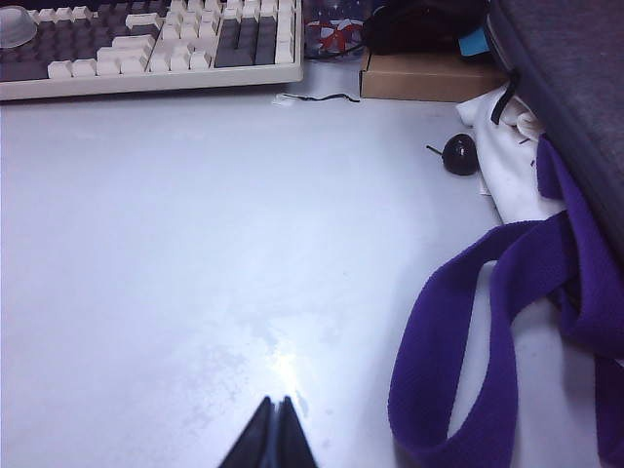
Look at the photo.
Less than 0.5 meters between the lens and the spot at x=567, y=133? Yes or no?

yes

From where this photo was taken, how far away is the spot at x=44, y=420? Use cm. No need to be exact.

22

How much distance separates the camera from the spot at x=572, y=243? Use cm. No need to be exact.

23

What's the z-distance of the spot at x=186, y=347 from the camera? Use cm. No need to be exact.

25

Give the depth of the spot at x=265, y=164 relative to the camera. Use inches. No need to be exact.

14

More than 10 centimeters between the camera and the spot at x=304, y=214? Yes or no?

yes

